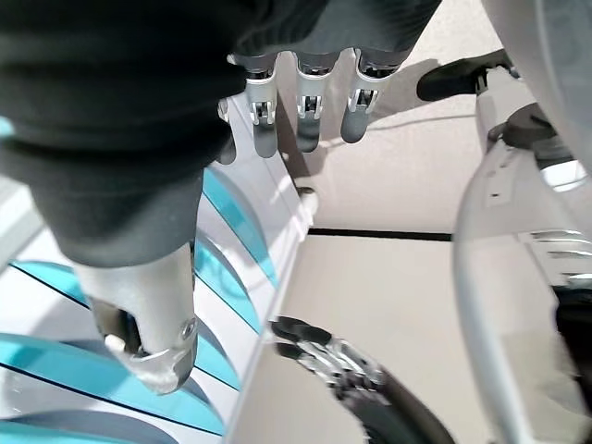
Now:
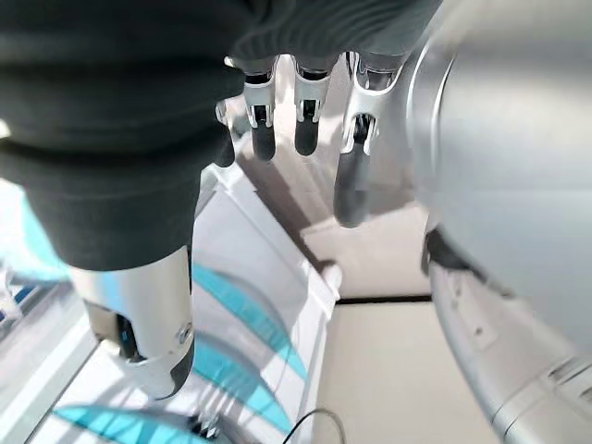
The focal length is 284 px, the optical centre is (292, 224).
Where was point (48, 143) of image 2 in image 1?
on the gripper
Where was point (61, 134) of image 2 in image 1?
on the gripper
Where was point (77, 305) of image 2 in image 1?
hidden
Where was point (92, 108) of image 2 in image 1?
on the gripper
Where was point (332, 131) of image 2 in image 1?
hidden
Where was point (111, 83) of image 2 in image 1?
on the gripper
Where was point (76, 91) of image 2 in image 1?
on the gripper
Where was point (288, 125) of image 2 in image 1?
hidden
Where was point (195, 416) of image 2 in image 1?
hidden
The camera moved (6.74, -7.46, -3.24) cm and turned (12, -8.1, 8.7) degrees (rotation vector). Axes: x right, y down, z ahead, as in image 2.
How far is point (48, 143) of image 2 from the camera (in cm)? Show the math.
In image 1: it moves with the camera, so can't triangulate
Estimated depth: about 4.7 cm
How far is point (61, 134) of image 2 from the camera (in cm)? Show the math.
In image 1: it moves with the camera, so can't triangulate
Estimated depth: about 4.6 cm
